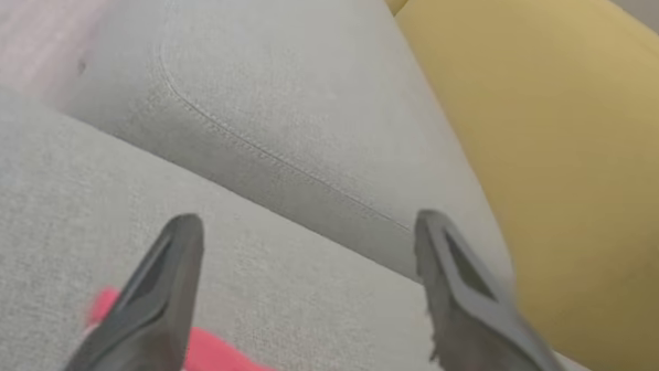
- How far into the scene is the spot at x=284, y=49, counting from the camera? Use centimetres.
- Around 62.9cm.
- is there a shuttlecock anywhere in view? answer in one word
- no
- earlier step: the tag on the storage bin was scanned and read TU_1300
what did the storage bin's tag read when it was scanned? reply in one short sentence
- the storage bin's tag read TU_1300.
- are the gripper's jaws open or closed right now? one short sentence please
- the gripper is open, with a wide gap between its jaws.
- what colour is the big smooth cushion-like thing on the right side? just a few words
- mustard yellow
